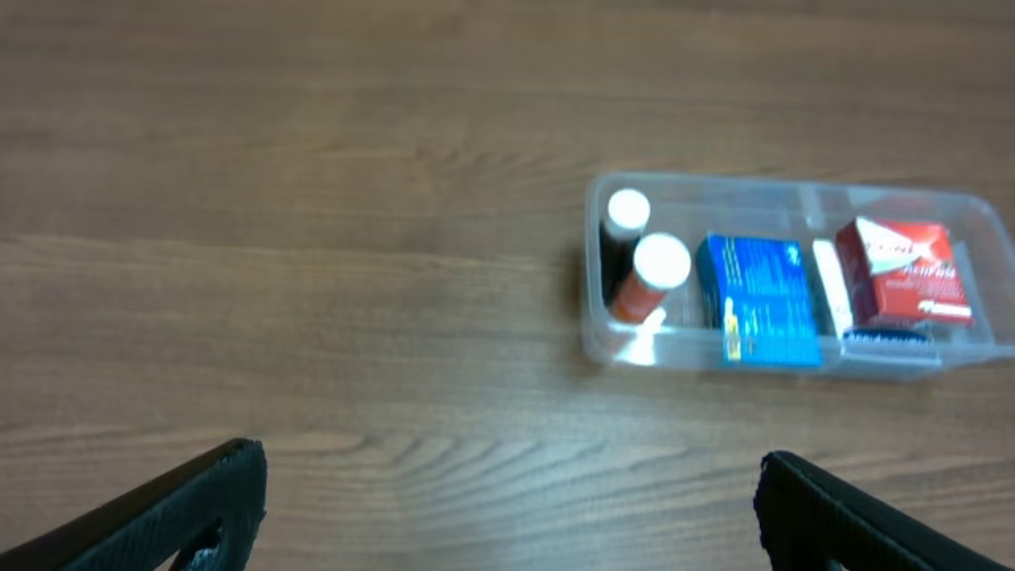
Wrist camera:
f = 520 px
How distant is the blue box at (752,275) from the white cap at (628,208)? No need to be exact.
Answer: 0.15 m
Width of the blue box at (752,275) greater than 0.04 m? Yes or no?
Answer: yes
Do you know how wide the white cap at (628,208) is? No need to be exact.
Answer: 0.03 m
